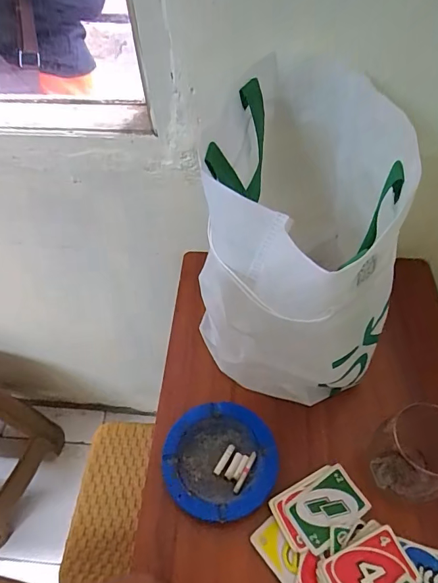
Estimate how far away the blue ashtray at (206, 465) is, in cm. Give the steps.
Edges: (222, 401), (222, 523)
True span ≈ 14.3 cm
Span in the image = 523 - 401 = 122 px
Focal length ≈ 410 px
Distance from the camera = focal length * true span / span in the image = 410 * 14.3 / 122 = 48.1 cm
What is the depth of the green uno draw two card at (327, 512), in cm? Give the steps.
Edges: (298, 533), (356, 486)
True span ≈ 8.2 cm
Span in the image = sqrt((356 - 298)^2 + (533 - 486)^2) = 75 px
Distance from the camera = focal length * true span / span in the image = 410 * 8.2 / 75 = 44.8 cm
